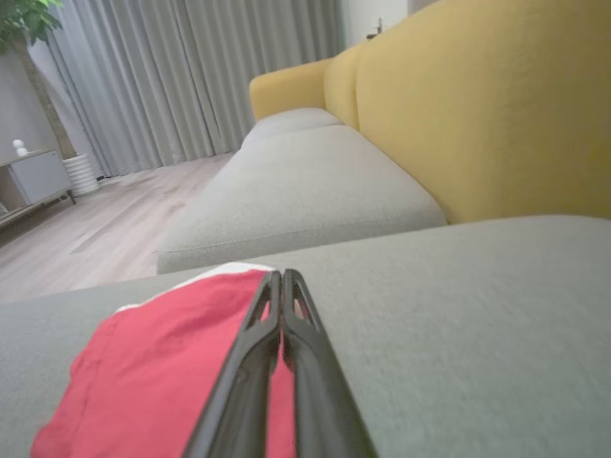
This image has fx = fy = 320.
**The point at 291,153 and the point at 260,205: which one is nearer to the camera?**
The point at 260,205

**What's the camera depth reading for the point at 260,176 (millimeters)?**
820 mm

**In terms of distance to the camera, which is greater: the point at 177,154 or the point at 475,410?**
The point at 177,154

